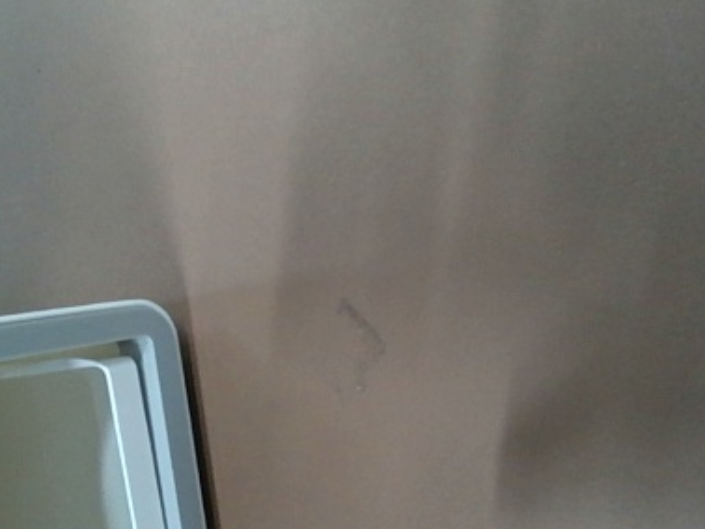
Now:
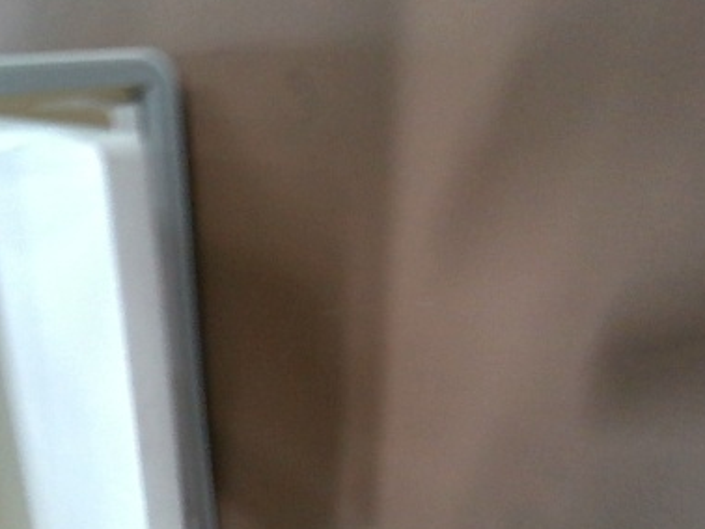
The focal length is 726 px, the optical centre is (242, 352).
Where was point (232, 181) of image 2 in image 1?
[264, 440]
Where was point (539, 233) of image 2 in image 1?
out of view
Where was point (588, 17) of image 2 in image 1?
out of view
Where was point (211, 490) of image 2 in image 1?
out of view
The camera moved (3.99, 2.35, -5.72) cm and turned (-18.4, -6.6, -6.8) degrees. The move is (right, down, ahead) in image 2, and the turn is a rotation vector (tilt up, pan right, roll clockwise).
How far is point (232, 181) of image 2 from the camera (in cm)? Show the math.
Same point in image 1: (264, 440)
Lens distortion: small
Without the rotation = (264, 440) rotated by (18.4, 6.6, 6.8) degrees = (353, 212)
Disparity in x = 353 - 232 = 121 px
Pixels from centre = 353 - 242 = 111 px
Depth = (focal length * move right - pixels from centre * move ahead) / disparity = (726 * 3.99 - 111 * (-5.72)) / 121 = (2896.74 - (-634.92)) / 121 = 3531.66 / 121 = 29.2 cm
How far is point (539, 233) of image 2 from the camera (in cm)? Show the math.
Same point in image 1: out of view, so can't triangulate
Estimated depth ≈ 17.9 cm
